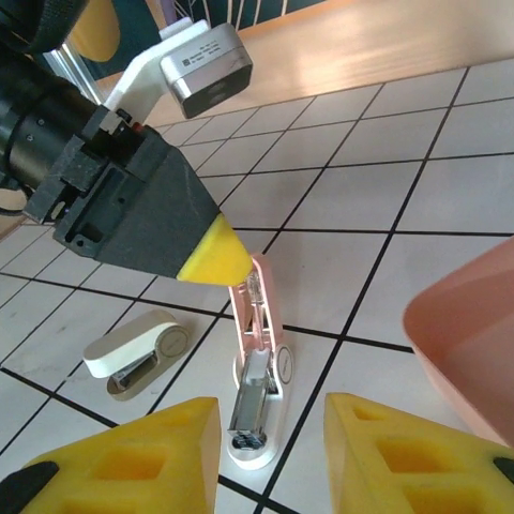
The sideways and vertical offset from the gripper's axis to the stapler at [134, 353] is 8.5 cm left and 10.5 cm down.
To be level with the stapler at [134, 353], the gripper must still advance 15.2 cm.
